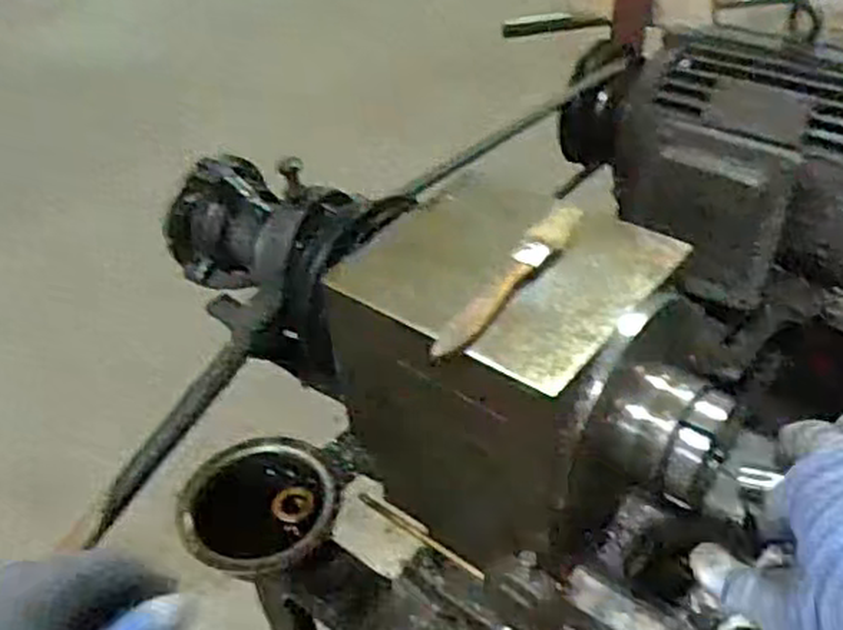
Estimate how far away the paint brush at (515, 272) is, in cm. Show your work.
Edges: (577, 207), (431, 359)
Physical size across the view: about 12.4 cm
Apparent size = sqrt((577 - 431)^2 + (359 - 207)^2) = 211 px
Focal length: about 850 px
Distance from the camera = focal length * physical size / apparent size = 850 * 12.4 / 211 = 50.0 cm
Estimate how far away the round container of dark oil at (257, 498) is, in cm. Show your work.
Edges: (175, 506), (339, 506)
Physical size across the view: about 13.7 cm
Apparent size = 339 - 175 = 164 px
Distance from the camera = focal length * physical size / apparent size = 850 * 13.7 / 164 = 71.0 cm
